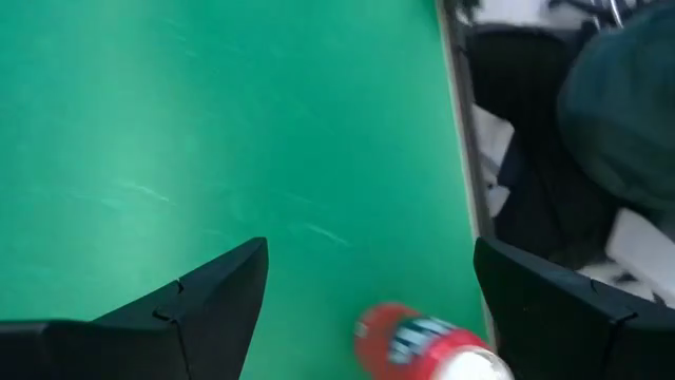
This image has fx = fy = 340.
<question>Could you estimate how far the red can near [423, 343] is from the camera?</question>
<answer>Approx. 218 mm.</answer>
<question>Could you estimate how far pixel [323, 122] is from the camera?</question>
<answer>Approx. 331 mm.</answer>
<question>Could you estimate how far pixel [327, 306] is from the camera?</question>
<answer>Approx. 306 mm.</answer>
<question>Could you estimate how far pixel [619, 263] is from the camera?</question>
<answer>Approx. 596 mm.</answer>
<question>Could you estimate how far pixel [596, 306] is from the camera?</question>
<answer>Approx. 63 mm.</answer>
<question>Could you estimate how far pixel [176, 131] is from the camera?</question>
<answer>Approx. 285 mm.</answer>
